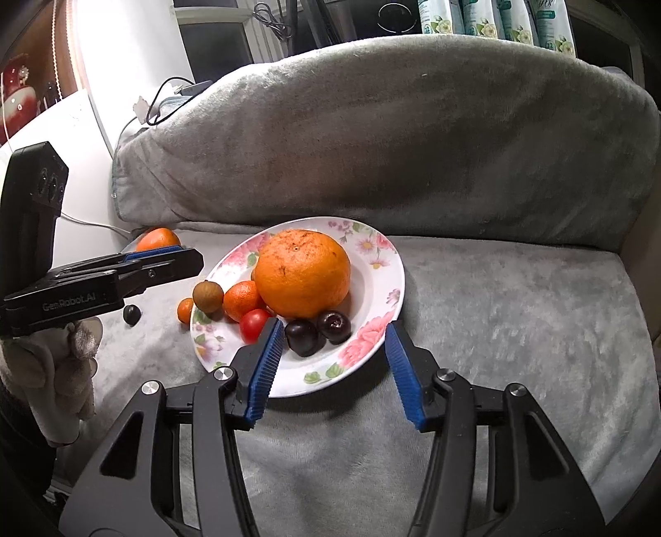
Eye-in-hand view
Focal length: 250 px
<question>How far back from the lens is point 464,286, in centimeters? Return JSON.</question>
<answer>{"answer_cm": 18.9}</answer>
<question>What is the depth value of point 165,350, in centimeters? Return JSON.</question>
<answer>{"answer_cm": 20.5}</answer>
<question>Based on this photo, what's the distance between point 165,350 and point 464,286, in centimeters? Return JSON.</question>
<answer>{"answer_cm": 28.7}</answer>
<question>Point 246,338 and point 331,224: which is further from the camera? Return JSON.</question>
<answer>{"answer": "point 331,224"}</answer>
